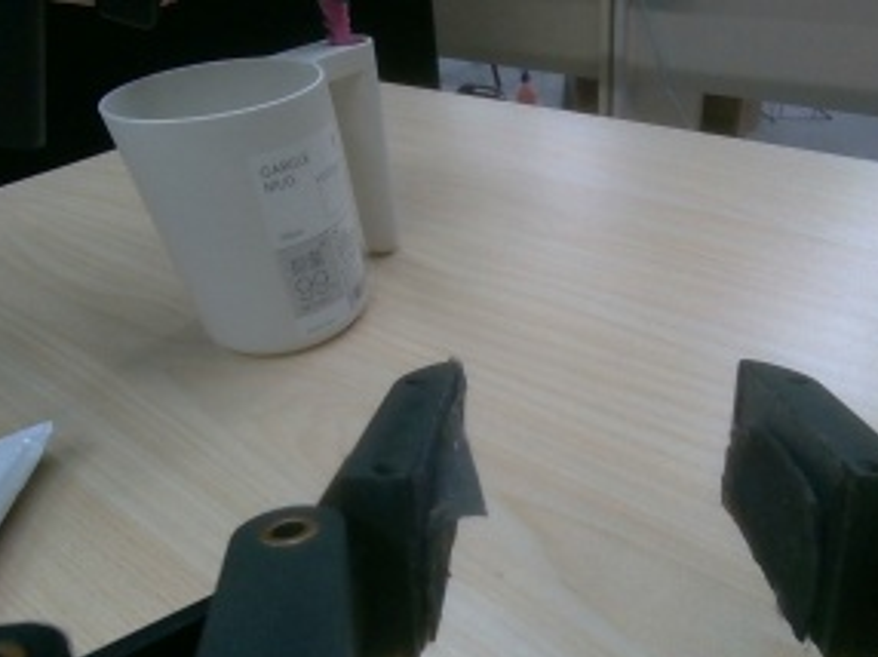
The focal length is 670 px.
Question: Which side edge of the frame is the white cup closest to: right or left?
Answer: left

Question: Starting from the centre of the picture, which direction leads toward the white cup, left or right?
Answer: left

